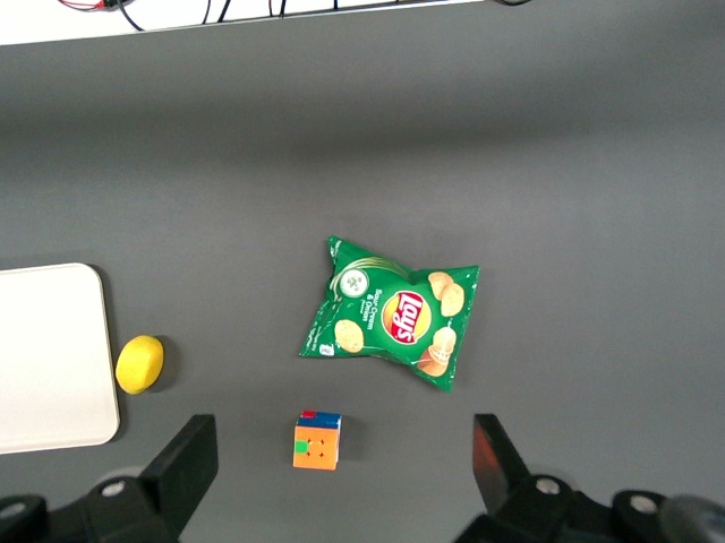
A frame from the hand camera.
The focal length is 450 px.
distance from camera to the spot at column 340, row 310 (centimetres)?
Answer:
approx. 56.1 centimetres
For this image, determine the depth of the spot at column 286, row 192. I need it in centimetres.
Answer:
approx. 60.2 centimetres
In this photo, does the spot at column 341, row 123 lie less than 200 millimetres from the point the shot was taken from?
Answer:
no
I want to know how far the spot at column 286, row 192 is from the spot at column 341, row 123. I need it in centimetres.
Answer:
approx. 11.7 centimetres
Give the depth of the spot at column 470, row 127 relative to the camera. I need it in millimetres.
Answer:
approx. 582 millimetres
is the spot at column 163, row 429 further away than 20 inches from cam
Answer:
yes
